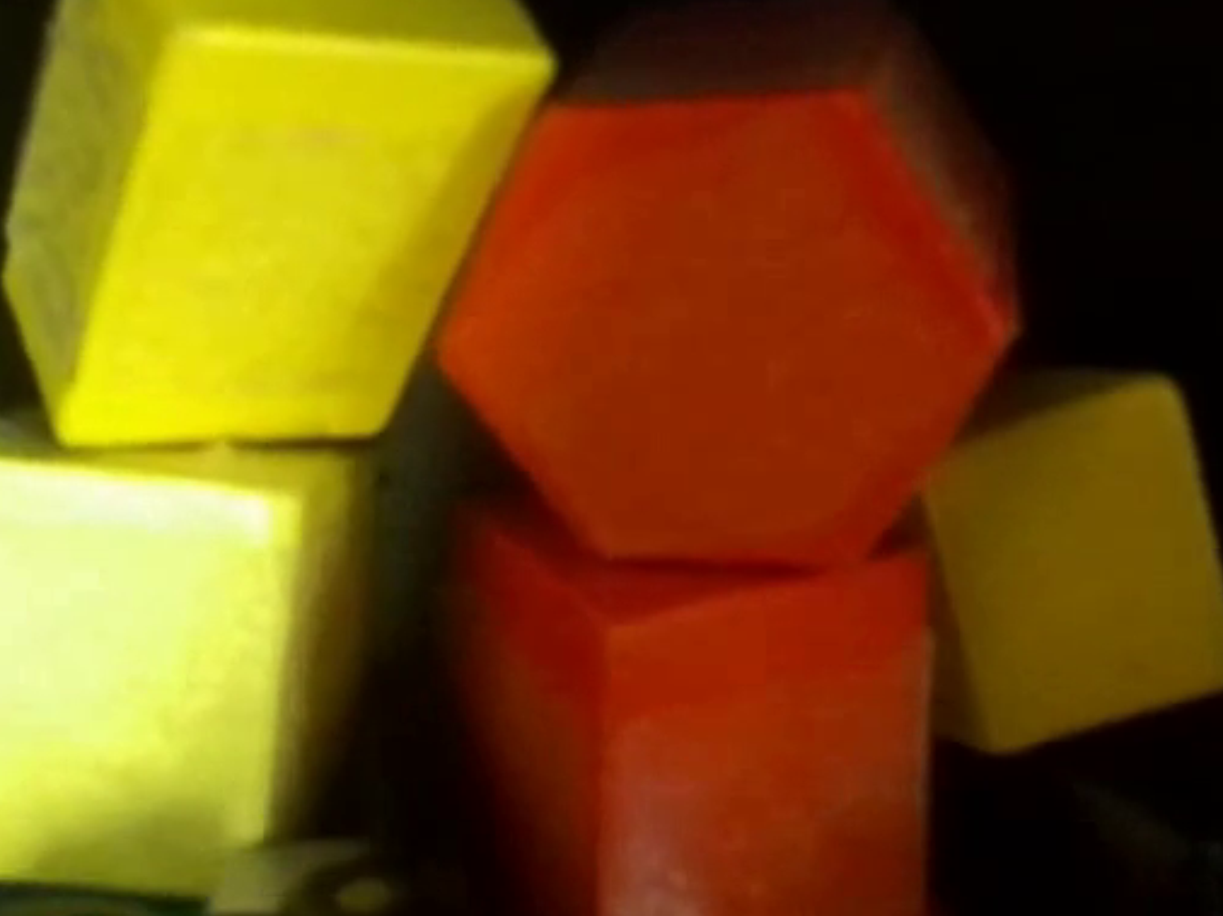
Which way should I push the pale yellow block at [143, 576] to get it farther from the red block at [735, 303]: right or left, from the camera's view? Return JSON. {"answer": "left"}
Scrolling through this picture from its lower end, which of the deep yellow block at [293, 61] or the red block at [735, 303] do you come across first? Return JSON. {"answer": "the red block"}
For an arm entering from the left edge of the camera's view, which of the pale yellow block at [143, 576] or the red block at [735, 303] is first in line? Return JSON. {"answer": "the pale yellow block"}
If this image were a map with north pointing down, which of the deep yellow block at [293, 61] or the pale yellow block at [143, 576] would lie further north? Return JSON. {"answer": "the pale yellow block"}
